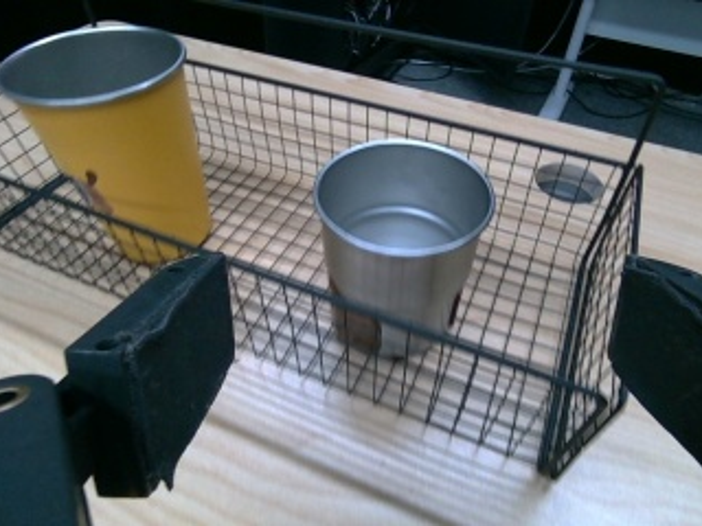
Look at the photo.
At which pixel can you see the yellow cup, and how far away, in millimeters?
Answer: 119,132, 227 millimetres
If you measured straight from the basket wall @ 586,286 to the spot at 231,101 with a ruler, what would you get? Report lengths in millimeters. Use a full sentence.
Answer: The segment joining the basket wall @ 586,286 and the spot at 231,101 has a length of 336 millimetres.
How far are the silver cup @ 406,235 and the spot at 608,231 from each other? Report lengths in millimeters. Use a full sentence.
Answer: From the silver cup @ 406,235 to the spot at 608,231 it is 121 millimetres.
